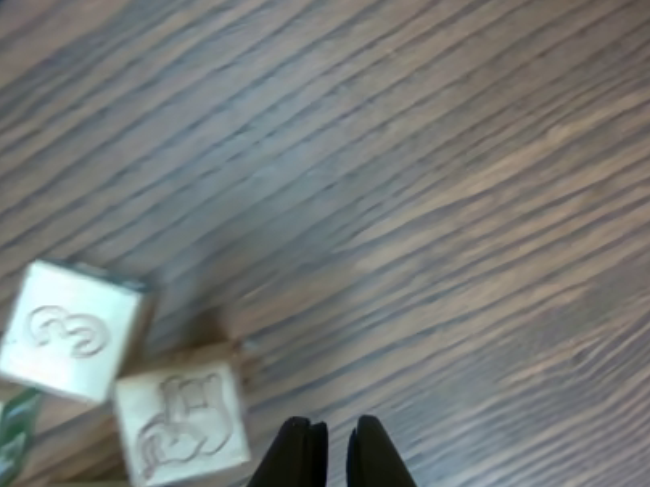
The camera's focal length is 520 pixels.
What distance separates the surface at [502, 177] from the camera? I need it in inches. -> The depth is 7.0 inches.
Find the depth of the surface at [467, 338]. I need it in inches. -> It's about 6.9 inches away.
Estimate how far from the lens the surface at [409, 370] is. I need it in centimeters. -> About 17.2 centimeters.
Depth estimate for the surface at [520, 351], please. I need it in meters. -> 0.177 meters.
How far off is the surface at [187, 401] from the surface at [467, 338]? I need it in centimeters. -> 9.3 centimeters
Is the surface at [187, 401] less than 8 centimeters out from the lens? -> No
